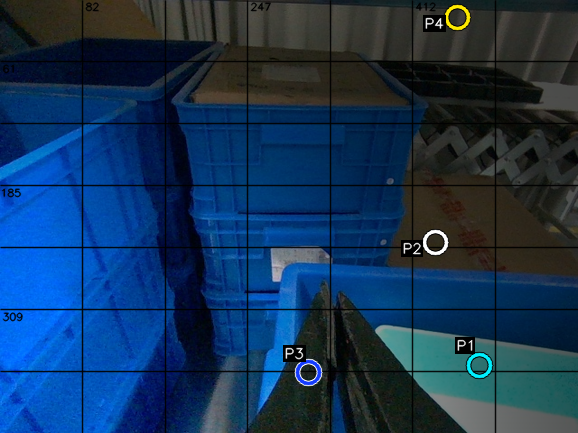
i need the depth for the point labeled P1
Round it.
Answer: 0.42 m
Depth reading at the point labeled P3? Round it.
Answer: 0.07 m
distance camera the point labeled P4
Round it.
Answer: 1.34 m
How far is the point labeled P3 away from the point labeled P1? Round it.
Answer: 0.43 m
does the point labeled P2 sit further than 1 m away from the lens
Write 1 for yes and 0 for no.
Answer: 0
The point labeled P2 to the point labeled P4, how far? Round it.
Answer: 1.05 m
